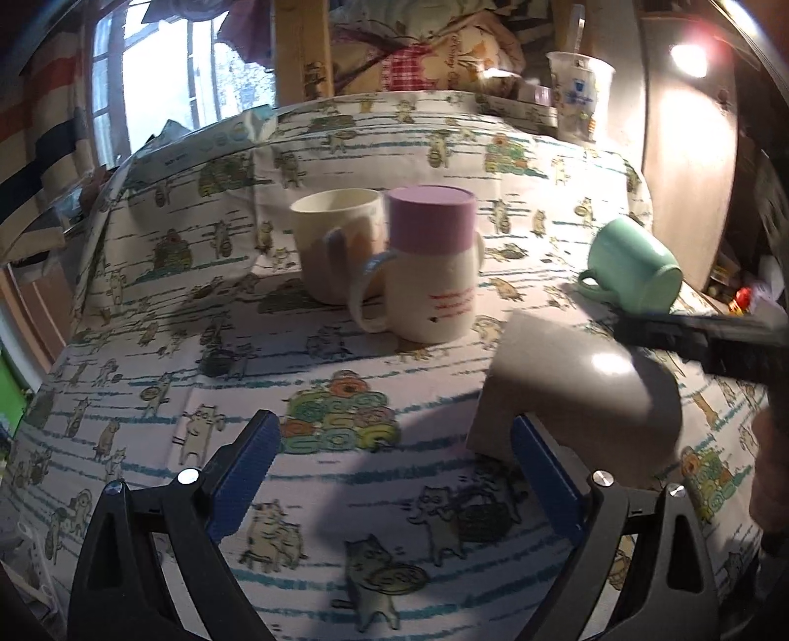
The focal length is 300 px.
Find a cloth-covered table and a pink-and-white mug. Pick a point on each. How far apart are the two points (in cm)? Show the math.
Cloth-covered table: at (345, 385), depth ≈ 20.2 cm
Pink-and-white mug: at (432, 262), depth ≈ 19.6 cm
Offset in the image plane ≈ 10.1 cm
Depth offset = 20.2 - 19.6 = 0.6 cm
Distance = sqrt(offset in the image plane^2 + depth offset^2) = sqrt(10.1^2 + 0.6^2) = 10.1 cm
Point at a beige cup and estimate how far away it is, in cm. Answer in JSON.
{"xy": [577, 400], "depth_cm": 10.4}
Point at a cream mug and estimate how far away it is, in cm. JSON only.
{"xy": [336, 242], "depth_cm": 20.6}
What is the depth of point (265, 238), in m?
0.364
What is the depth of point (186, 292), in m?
0.331
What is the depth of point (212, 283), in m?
0.338
